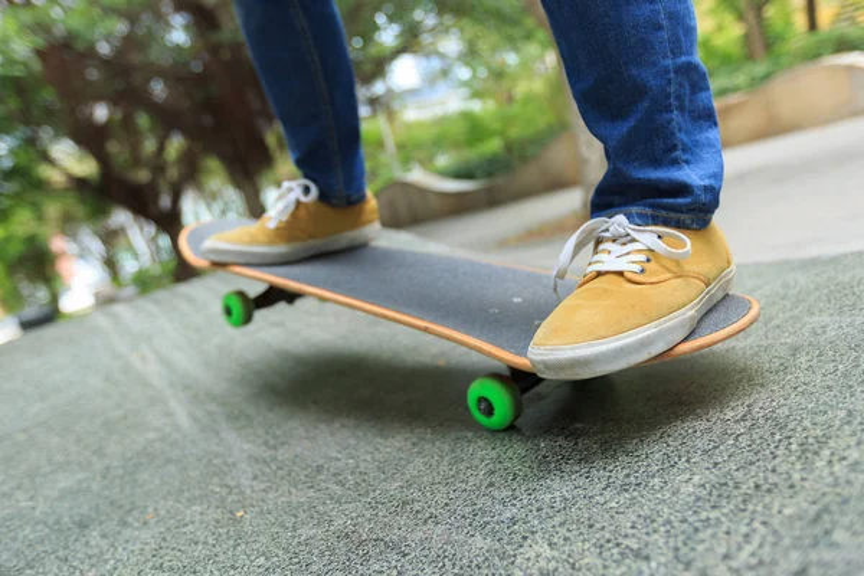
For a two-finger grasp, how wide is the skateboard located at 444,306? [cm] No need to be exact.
19 centimetres.
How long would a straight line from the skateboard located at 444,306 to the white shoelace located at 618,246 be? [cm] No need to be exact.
23 centimetres.
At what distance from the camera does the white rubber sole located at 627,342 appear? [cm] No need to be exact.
64 centimetres.
